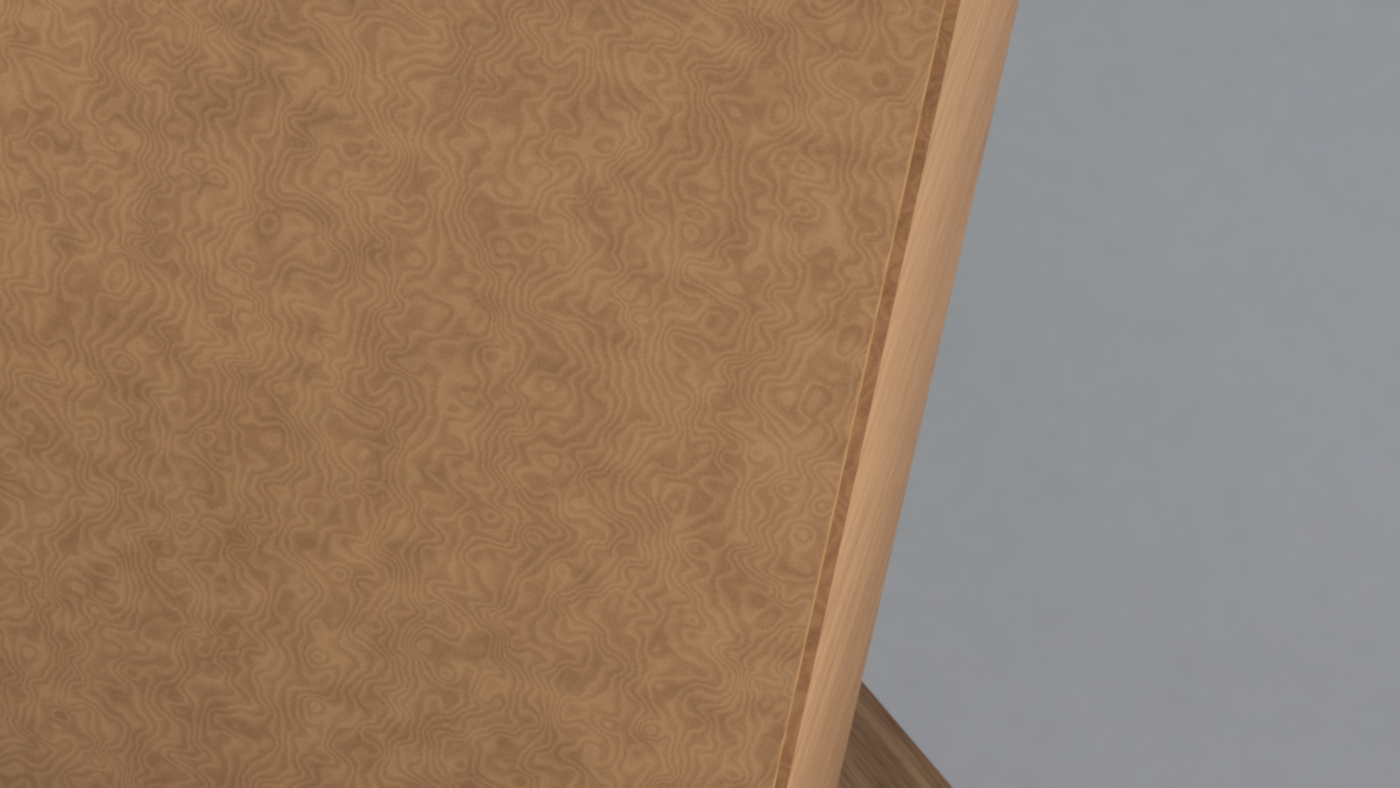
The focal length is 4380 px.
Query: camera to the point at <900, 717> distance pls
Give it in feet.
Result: 9.7 feet
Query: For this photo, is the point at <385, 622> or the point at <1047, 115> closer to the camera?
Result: the point at <385, 622>
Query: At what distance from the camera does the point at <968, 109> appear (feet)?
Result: 4.1 feet
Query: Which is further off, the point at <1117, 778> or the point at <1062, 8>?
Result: the point at <1062, 8>
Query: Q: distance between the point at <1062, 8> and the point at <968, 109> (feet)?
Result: 7.9 feet
